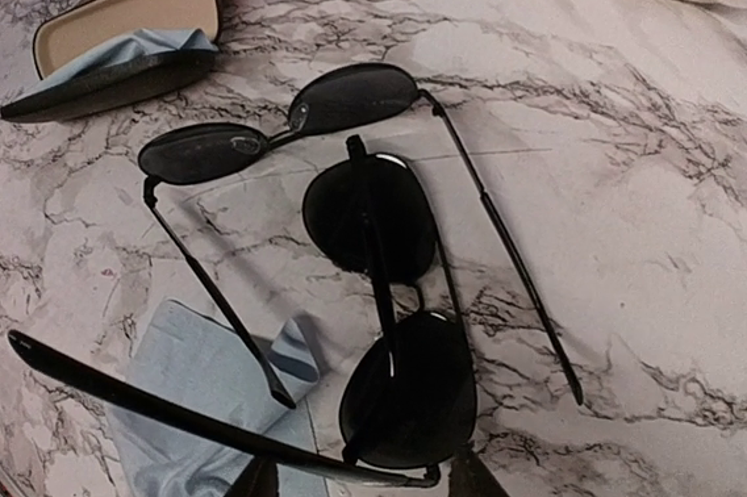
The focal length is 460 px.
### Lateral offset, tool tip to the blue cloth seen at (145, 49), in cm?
left by 11.3 centimetres

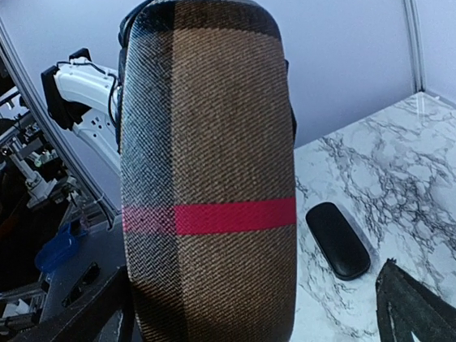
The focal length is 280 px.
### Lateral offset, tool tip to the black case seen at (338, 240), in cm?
right by 13.5 centimetres

